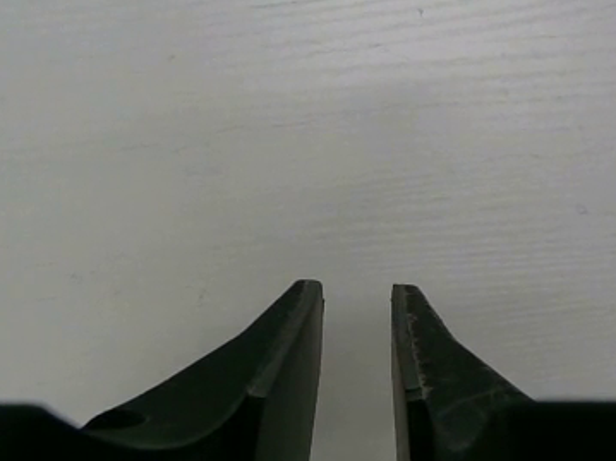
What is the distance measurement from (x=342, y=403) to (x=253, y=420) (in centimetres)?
17.7

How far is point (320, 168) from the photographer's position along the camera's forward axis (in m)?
0.25

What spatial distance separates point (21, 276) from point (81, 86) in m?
0.08

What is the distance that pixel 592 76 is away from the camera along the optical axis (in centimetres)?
22.9

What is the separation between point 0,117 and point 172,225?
2.93 inches

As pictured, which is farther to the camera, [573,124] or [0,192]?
[0,192]

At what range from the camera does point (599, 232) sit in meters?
0.24

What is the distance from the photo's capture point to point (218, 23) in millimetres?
243

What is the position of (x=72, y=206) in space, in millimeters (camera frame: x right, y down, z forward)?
(-87, -9, 262)

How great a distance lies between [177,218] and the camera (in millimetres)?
258

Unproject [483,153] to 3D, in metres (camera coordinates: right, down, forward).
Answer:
(0.064, -0.028, 0.239)

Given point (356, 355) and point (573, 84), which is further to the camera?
point (356, 355)

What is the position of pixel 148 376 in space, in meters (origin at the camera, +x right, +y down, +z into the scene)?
(-0.061, 0.057, 0.270)

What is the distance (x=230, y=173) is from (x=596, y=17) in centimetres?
14.2

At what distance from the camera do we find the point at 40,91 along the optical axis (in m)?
0.26

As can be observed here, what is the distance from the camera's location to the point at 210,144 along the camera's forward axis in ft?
0.82

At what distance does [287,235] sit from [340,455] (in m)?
0.09

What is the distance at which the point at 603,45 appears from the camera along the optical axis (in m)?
0.23

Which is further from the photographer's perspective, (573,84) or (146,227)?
(146,227)

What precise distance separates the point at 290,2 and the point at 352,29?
0.02 meters

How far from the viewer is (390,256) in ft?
0.82
